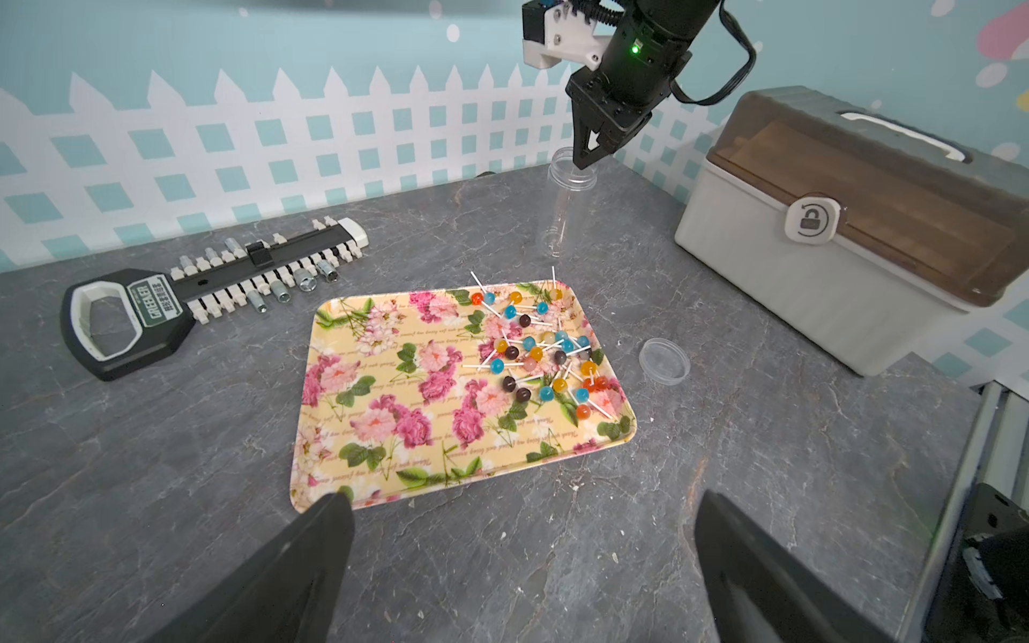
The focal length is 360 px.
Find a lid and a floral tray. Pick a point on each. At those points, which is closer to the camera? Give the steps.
Lid: at (934, 202), depth ~ 35.4 cm
Floral tray: at (409, 425), depth ~ 32.1 cm
Depths: 32.1 < 35.4
Closer: floral tray
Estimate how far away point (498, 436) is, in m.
0.327
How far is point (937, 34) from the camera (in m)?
0.445
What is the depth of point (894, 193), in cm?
37.3
